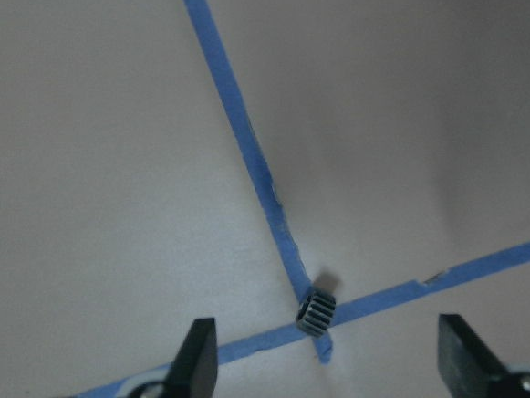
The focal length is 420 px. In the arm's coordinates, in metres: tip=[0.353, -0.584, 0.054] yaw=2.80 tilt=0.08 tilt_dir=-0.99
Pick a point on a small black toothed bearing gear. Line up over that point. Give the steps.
Small black toothed bearing gear: at (316, 308)
Going straight down, the gripper lands at: (324, 286)
Gap right in the picture ≈ -0.003 m
Gap up in the picture ≈ -0.010 m
Picture right, in the arm's axes = (cos(yaw), sin(yaw)) = (cos(2.80), sin(2.80)) = (-0.942, 0.335)
Picture up, in the arm's axes = (-sin(yaw), cos(yaw)) = (-0.335, -0.942)
Move = gap right × picture right + gap up × picture up = -0.003 × (-0.942, 0.335) + (-0.010) × (-0.335, -0.942) = (0.006, 0.008) m
Target = tip + move = (0.353, -0.584) + (0.006, 0.008) = (0.359, -0.576) m
Distance to move = √(0.006² + 0.008²) = 0.010 m
Already lined up (within 0.02 m)? 0.010 < 0.02, so yes
